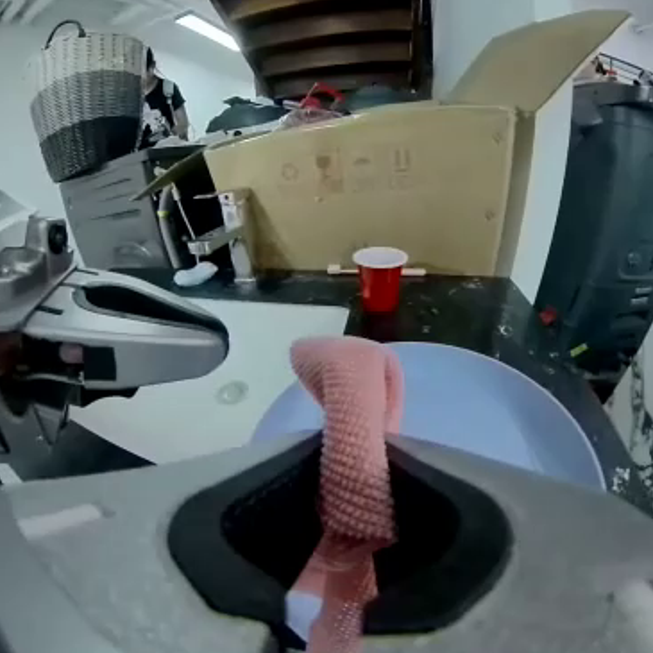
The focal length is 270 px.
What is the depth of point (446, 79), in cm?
128.3
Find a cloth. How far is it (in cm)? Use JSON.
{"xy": [353, 378], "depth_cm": 9.8}
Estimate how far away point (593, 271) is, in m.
0.659
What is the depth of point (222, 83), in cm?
255.4
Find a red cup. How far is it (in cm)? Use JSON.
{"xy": [381, 271], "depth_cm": 35.2}
